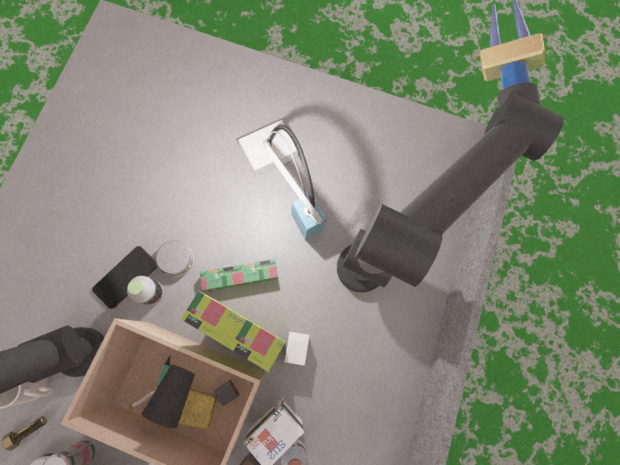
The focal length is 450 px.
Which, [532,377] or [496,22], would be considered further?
[532,377]

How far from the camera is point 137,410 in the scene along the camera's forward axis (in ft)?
3.31

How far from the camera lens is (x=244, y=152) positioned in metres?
1.12

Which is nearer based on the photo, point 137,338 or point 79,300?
point 137,338

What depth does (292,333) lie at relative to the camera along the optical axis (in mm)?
1018

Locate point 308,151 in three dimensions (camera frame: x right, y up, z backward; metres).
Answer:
(-0.003, 0.214, -1.178)

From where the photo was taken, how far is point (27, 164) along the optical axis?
3.700 feet

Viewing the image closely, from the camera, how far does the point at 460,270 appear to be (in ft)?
3.54

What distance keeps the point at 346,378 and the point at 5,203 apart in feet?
3.08

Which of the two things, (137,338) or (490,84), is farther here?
(490,84)

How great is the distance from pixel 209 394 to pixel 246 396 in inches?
3.31

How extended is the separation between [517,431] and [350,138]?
49.25 inches

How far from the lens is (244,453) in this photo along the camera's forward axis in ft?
3.29

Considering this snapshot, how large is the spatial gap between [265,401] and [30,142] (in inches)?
34.68

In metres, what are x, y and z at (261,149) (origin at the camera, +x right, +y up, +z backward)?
(-0.122, 0.207, -1.120)

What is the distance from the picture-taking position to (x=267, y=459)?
0.86m

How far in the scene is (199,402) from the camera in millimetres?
984

